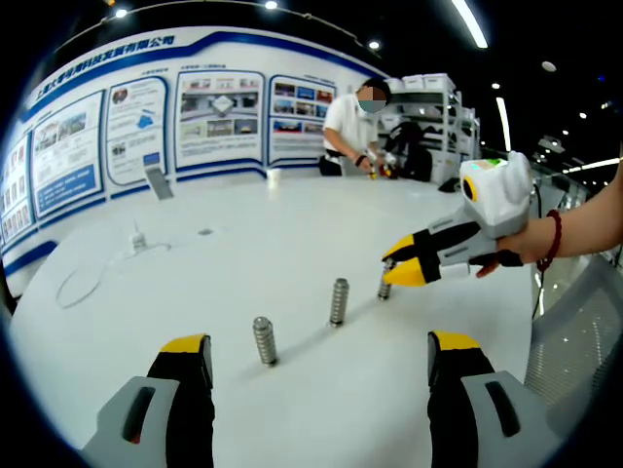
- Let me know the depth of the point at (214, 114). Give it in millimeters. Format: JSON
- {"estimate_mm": 1625}
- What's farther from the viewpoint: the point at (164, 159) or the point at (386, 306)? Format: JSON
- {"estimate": "point at (164, 159)"}
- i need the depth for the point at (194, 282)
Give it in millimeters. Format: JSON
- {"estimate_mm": 267}
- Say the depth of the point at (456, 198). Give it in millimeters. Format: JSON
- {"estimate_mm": 1037}
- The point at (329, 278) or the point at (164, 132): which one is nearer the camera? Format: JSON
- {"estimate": "point at (329, 278)"}
